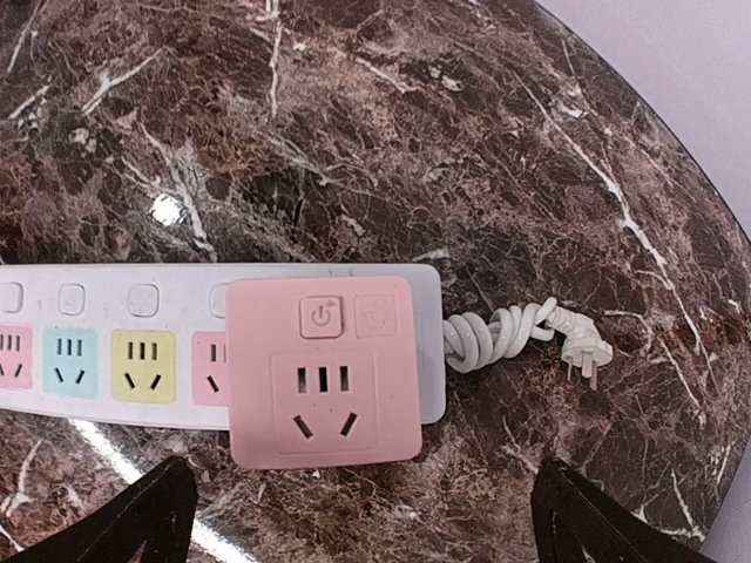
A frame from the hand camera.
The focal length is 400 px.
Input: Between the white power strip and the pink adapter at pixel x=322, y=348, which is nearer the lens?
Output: the pink adapter
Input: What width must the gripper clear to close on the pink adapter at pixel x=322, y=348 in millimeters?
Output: roughly 58 mm
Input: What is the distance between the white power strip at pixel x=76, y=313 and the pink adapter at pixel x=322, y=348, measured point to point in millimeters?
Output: roughly 134 mm
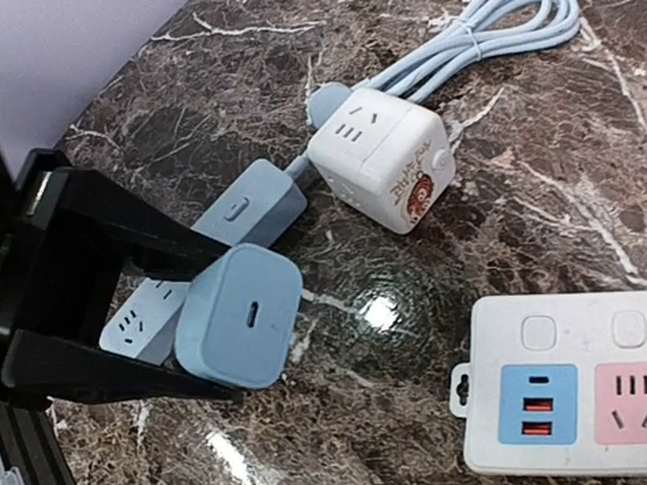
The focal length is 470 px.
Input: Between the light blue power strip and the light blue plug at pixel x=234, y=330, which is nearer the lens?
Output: the light blue plug
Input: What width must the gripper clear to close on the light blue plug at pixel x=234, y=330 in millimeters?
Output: roughly 36 mm
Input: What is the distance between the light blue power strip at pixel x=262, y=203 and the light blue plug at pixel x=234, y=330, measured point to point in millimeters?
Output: roughly 166 mm
